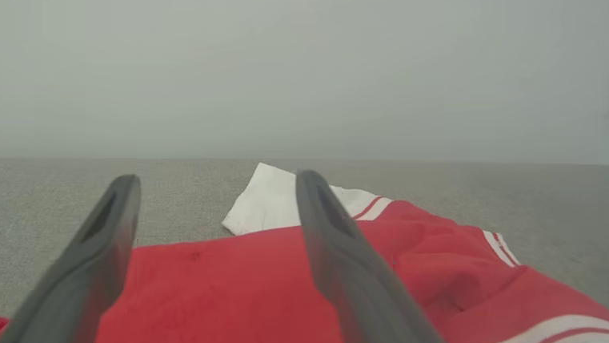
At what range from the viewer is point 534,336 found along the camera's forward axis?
217mm

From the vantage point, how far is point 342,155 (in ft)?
2.221

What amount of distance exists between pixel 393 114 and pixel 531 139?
10.90 inches

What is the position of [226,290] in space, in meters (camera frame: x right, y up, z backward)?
(-0.049, -0.075, -0.244)

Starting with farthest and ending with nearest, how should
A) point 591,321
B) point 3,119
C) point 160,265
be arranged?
point 3,119
point 160,265
point 591,321

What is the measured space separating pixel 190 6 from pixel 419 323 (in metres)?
0.527

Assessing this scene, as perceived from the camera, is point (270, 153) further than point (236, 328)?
Yes

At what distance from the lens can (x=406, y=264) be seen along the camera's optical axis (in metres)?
0.269

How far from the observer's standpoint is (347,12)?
0.560 m

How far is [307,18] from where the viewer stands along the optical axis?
550 millimetres

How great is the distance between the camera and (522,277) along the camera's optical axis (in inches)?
9.57

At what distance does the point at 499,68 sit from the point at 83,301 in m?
0.719

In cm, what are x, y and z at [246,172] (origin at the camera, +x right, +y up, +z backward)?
(-6.3, -0.1, -41.9)

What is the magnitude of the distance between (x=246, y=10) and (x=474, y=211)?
1.221 ft

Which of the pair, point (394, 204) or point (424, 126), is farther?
point (424, 126)

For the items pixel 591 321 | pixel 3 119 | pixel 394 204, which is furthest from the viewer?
pixel 3 119

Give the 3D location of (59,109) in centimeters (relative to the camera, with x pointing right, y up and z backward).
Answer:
(-36.1, 9.2, -52.4)

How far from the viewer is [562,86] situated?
71.5 centimetres

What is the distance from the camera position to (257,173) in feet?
1.223

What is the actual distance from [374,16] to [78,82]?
17.15 inches

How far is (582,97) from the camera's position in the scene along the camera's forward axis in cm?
73.6

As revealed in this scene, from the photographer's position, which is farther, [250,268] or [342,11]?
[342,11]

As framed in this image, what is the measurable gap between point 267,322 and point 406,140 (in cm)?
51.9
